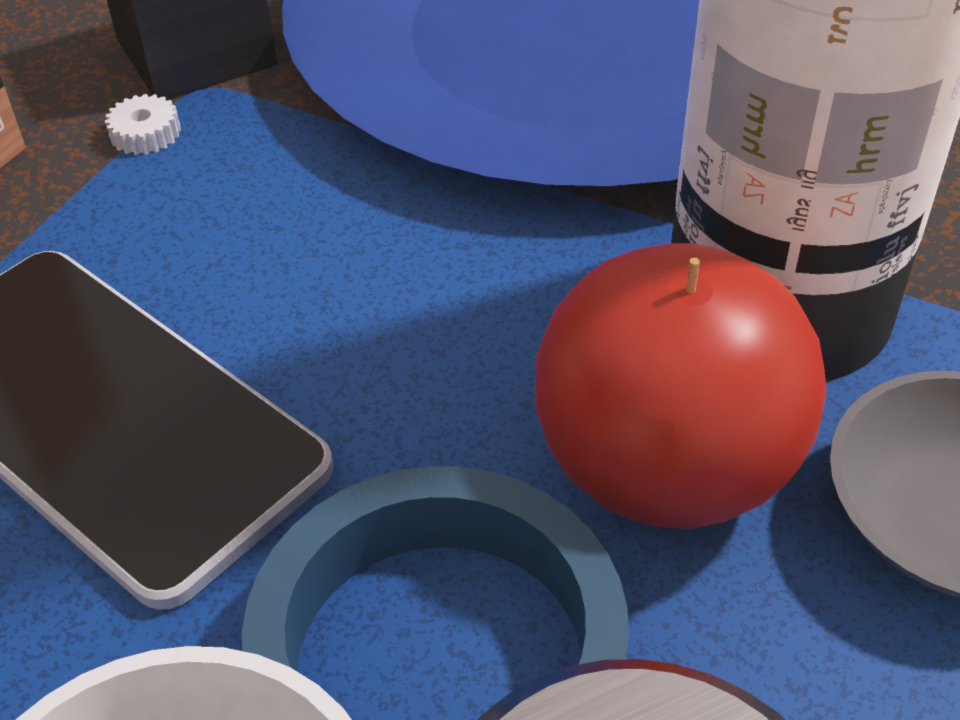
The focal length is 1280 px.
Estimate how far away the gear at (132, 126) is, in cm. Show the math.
True size ≈ 2.7 cm
Edges: (108, 133), (177, 116)
Size in the image = √((177 - 108)² + (133 - 116)²) = 71 px
Distance from the camera = focal length · true size / size in the image = 1280 · 2.7 / 71 = 48.7 cm
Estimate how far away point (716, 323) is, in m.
0.324
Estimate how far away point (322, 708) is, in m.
0.215
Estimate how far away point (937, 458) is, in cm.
37.9
